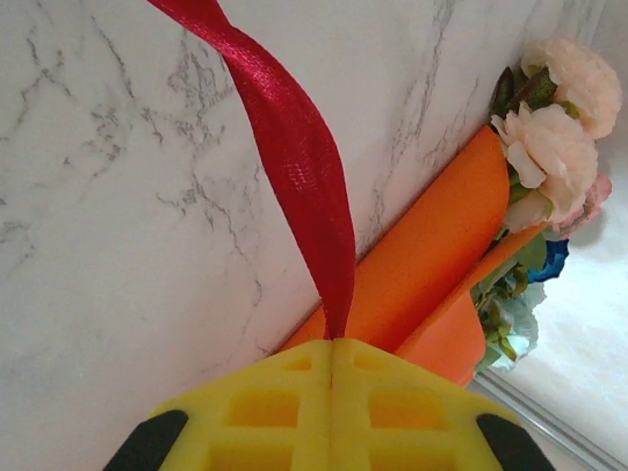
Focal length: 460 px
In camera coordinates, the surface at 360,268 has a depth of 243mm.
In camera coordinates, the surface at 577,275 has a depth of 538mm.
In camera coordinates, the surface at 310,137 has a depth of 89mm.
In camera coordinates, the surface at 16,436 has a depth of 138mm.
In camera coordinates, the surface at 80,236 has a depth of 119mm.
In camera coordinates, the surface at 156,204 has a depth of 132mm.
